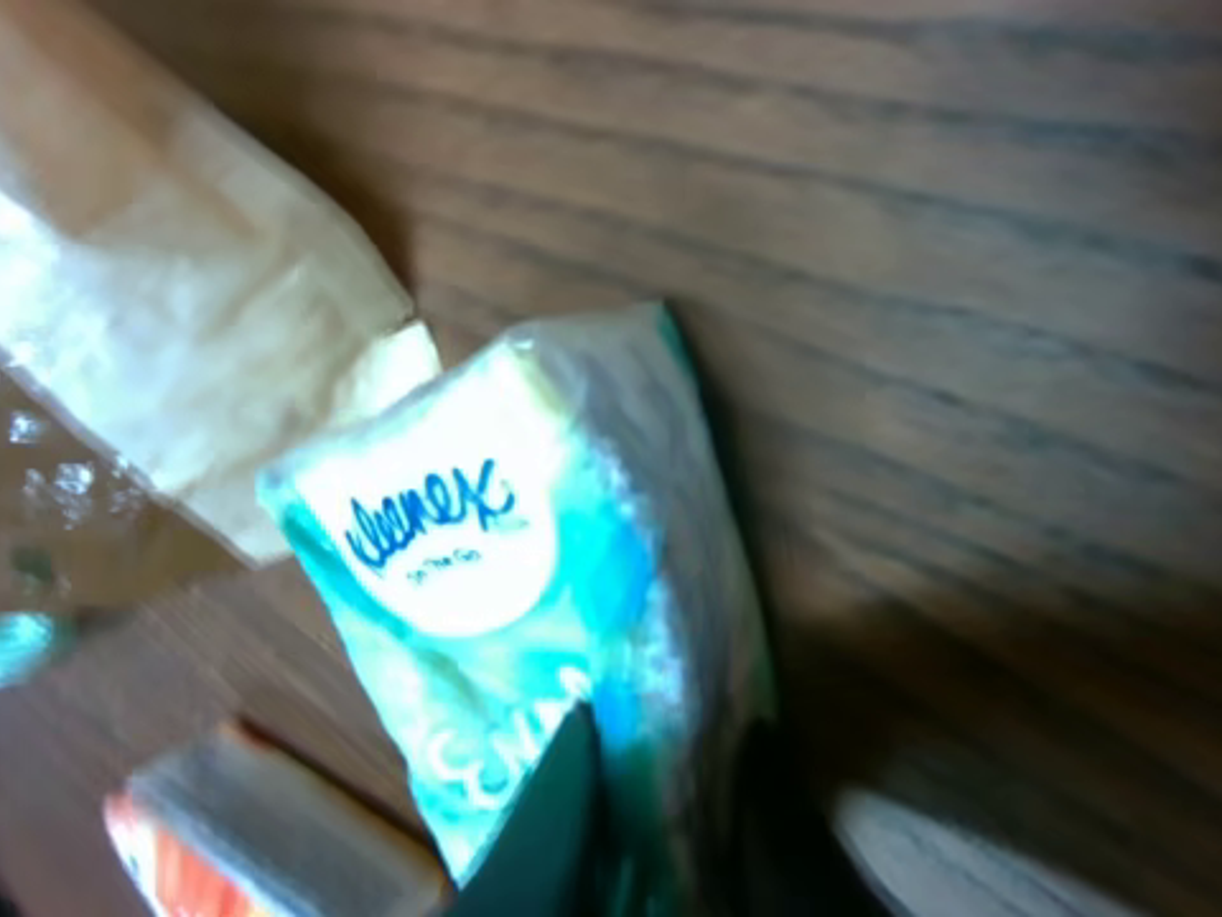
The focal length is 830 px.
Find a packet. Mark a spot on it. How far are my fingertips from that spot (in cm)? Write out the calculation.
Where the fingertips would meet: at (694, 758), depth ≈ 9.5 cm
Packet: at (507, 518), depth ≈ 7.6 cm
Ahead = object depth - fingertip depth = 7.6 - 9.5 = -1.9 cm
Right of the fingertips ≈ -1.7 cm
Down from the fingertips ≈ -2.9 cm
Straight-line distance = sqrt(ahead^2 + right^2 + down^2) = sqrt((-1.9)^2 + (-1.7)^2 + (-2.9)^2) = 3.9 cm
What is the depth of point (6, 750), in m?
0.301
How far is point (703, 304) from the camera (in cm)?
9.0
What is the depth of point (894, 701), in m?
0.090
